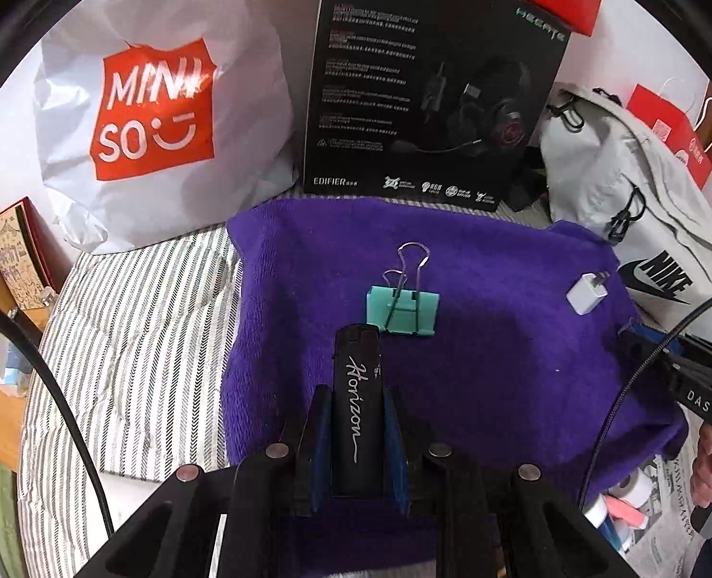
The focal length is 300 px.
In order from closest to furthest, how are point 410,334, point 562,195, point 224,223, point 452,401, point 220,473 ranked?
point 220,473 → point 452,401 → point 410,334 → point 224,223 → point 562,195

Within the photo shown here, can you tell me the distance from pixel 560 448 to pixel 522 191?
0.30 meters

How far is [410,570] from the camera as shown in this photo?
9.2cm

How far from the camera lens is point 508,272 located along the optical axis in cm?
22.7

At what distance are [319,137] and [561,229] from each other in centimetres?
24.9

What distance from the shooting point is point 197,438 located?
0.12 metres

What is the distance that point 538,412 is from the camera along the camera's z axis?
0.490ft

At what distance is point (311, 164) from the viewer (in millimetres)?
239

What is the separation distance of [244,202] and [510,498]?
247 millimetres

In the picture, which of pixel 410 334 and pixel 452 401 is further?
pixel 410 334

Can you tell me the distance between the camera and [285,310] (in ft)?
0.51

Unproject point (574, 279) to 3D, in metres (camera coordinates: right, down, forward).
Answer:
(0.217, -0.016, 0.236)

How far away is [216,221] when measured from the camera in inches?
8.52

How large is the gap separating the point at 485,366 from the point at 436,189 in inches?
7.11

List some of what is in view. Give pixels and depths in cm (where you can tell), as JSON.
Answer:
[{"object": "black headset box", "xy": [434, 96], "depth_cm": 19.7}, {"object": "newspaper", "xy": [674, 538]}, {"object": "white Miniso bag", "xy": [159, 115], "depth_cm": 11.3}, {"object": "teal binder clip", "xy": [402, 312], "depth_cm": 17.0}, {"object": "purple towel", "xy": [482, 370], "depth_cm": 16.5}, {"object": "black lighter", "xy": [359, 403], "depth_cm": 11.1}]

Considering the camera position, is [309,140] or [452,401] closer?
[452,401]

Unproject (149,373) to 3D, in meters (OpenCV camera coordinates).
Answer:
(-0.124, 0.047, 0.140)

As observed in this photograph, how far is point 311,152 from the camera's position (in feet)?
0.76
